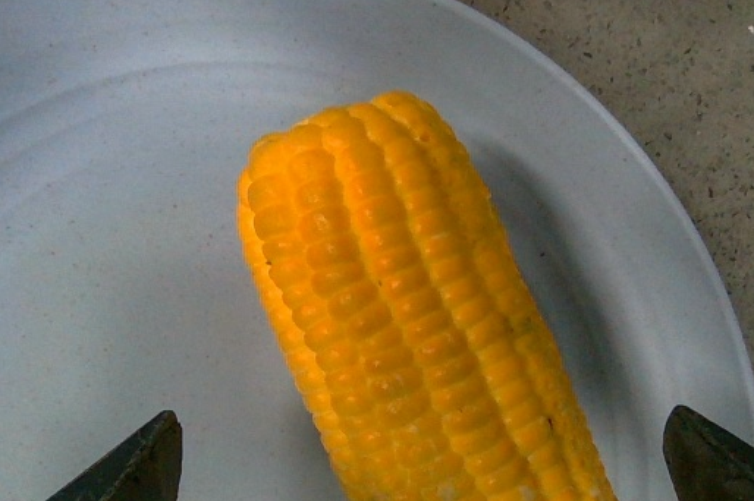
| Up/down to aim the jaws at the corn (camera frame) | up |
